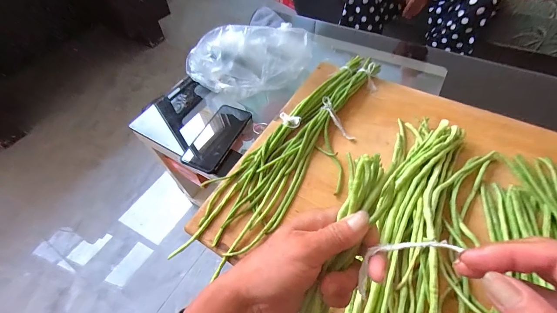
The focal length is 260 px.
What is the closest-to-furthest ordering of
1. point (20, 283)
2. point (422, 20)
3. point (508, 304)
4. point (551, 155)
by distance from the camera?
1. point (508, 304)
2. point (551, 155)
3. point (20, 283)
4. point (422, 20)

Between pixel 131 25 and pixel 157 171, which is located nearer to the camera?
pixel 157 171

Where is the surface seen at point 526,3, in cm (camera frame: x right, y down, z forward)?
(80.3, -49.6, 83.3)

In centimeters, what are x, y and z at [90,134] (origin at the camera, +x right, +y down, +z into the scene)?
(-89.8, -10.5, 122.9)

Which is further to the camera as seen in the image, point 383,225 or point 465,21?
point 465,21

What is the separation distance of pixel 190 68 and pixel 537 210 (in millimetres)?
717

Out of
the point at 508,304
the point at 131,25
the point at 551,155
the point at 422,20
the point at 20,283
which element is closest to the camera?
the point at 508,304

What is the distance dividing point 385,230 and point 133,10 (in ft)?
5.509

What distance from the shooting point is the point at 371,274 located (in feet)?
0.721

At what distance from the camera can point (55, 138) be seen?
1111 millimetres

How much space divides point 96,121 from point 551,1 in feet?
6.081

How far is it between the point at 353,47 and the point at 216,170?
0.957 meters

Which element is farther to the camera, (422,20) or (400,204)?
(422,20)

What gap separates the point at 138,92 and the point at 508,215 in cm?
167.8

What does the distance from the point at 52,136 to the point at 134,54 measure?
2.084 ft

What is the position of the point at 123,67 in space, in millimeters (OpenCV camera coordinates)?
(-869, -501, 1440)

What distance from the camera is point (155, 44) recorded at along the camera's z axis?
1535mm

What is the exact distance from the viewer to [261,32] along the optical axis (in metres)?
0.546

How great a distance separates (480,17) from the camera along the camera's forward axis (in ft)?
2.688

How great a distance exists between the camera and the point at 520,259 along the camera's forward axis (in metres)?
0.164

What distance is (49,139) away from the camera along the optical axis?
1.097 m

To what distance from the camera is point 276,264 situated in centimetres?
21.2

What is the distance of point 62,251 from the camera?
86.2 centimetres
